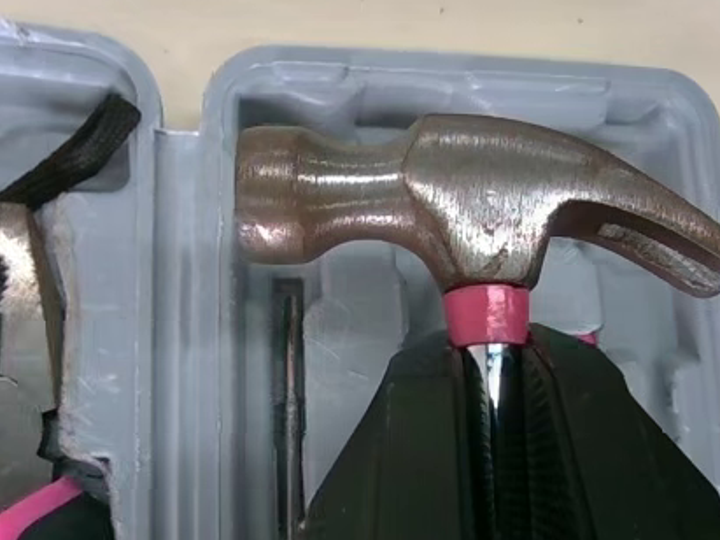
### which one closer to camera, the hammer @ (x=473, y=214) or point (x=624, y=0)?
The hammer @ (x=473, y=214).

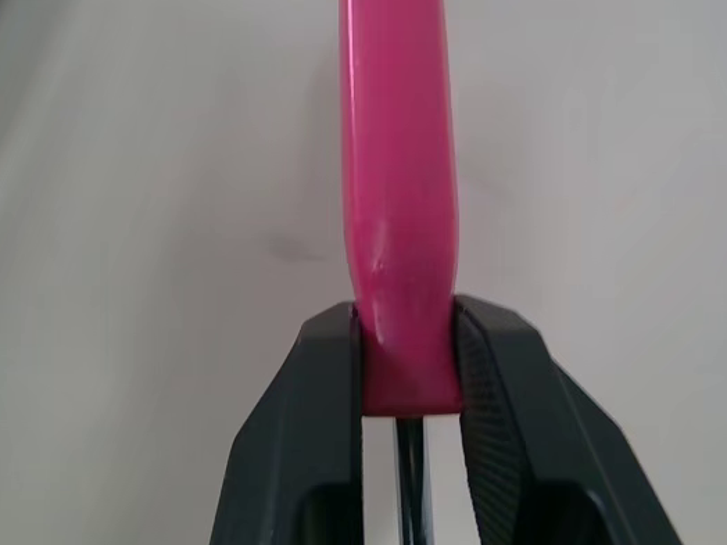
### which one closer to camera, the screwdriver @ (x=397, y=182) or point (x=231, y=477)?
Point (x=231, y=477).

